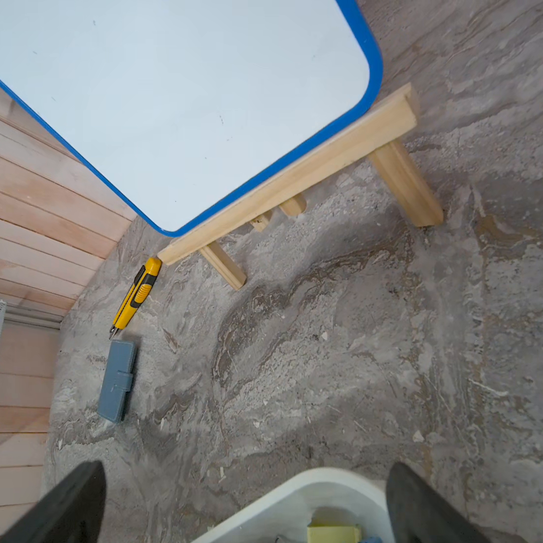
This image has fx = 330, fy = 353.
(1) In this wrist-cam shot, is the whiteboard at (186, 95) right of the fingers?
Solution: No.
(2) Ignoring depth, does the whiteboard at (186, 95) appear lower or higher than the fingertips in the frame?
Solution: Higher.
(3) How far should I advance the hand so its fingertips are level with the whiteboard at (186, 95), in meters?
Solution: 0.164 meters.
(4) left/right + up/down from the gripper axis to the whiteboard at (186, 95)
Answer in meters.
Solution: Left by 0.037 meters; up by 0.098 meters.
